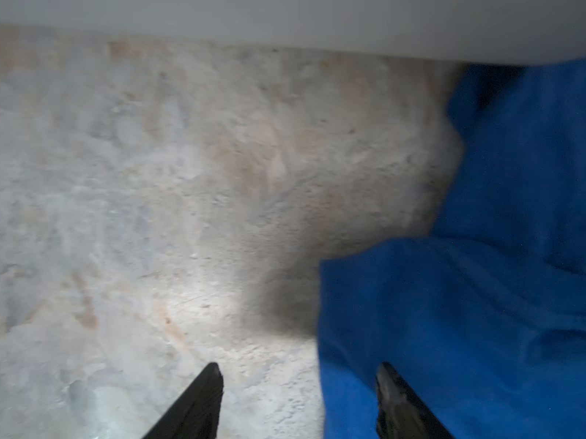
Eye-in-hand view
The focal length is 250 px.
* **fingertips → the blue garment seen at <525, 266>:** 11.0cm
